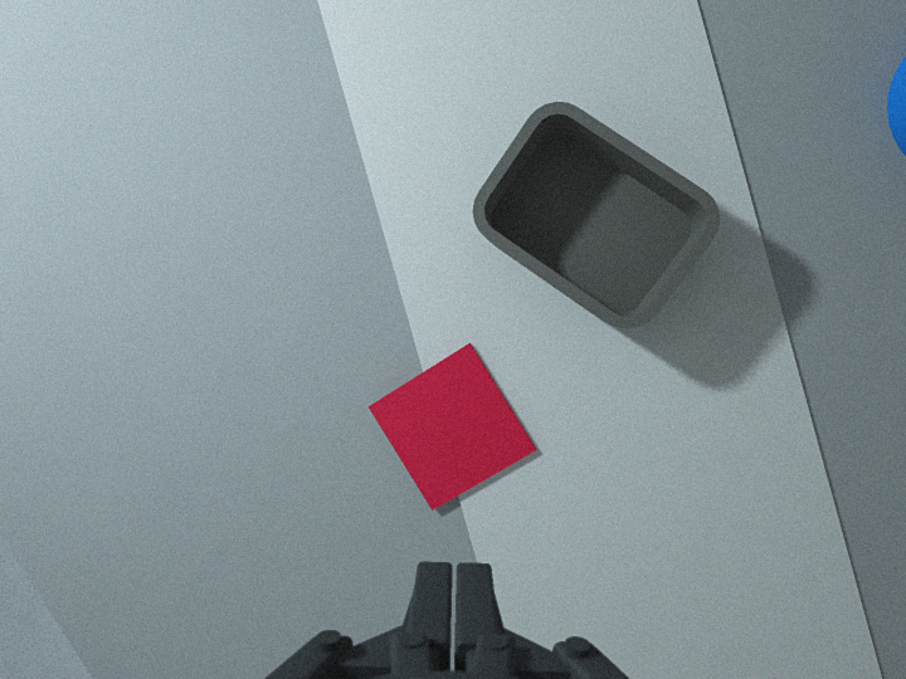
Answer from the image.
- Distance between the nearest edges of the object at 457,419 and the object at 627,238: 57 millimetres
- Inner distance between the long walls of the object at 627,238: 70 millimetres
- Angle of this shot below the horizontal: 80 deg
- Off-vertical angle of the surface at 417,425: 90 deg
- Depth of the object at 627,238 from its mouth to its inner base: 35 millimetres
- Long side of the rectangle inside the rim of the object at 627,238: 102 millimetres
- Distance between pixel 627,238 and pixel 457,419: 148 millimetres
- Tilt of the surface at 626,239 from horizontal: 0 deg
